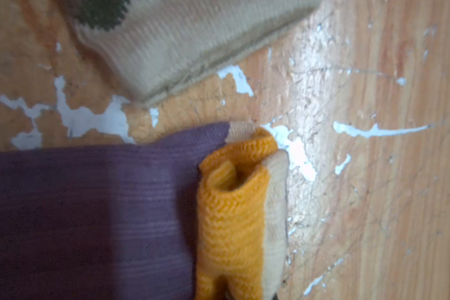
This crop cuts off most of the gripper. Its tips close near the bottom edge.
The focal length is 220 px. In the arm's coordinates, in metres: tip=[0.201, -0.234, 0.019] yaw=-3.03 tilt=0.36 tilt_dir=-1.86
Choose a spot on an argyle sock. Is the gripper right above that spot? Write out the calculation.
Argyle sock: pixel (166, 31)
Going straight down, the gripper lands at: (243, 280)
Gap right in the image ≈ -0.027 m
Gap up in the image ≈ 0.095 m
Image right, in the arm's axes = (cos(yaw), sin(yaw)) = (cos(-3.03), sin(-3.03)) = (-0.994, -0.111)
Image up, in the arm's axes = (-sin(yaw), cos(yaw)) = (0.111, -0.994)
Move = gap right × image right + gap up × image up = -0.027 × (-0.994, -0.111) + 0.095 × (0.111, -0.994) = (0.037, -0.091) m
Goal = tip + move = (0.201, -0.234) + (0.037, -0.091) = (0.238, -0.325) m
Distance to move = √(0.037² + (-0.091)²) = 0.098 m
Lined up (within 0.02 m)? 0.098 ≥ 0.02, so no
